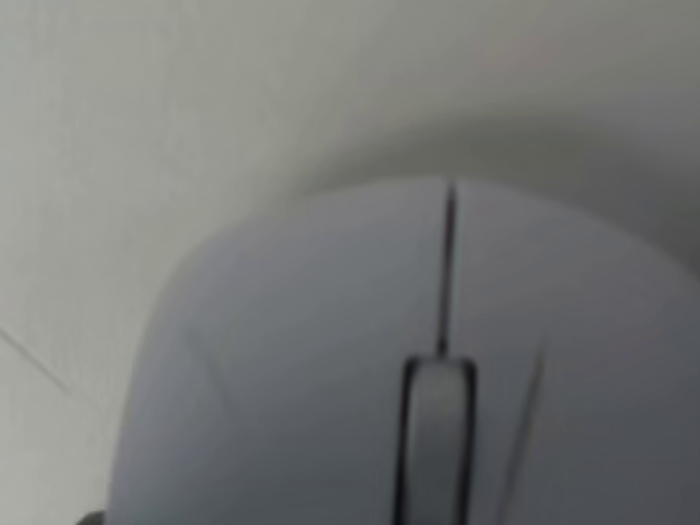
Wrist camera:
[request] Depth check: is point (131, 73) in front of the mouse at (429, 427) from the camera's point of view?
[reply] No.
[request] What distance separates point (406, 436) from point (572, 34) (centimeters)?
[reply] 4.9 cm.
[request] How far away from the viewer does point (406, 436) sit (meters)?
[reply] 0.090 m.
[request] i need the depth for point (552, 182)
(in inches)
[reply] 4.7 in.
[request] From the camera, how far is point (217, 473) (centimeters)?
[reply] 9.0 cm.
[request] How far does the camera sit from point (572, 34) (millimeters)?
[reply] 113 mm.
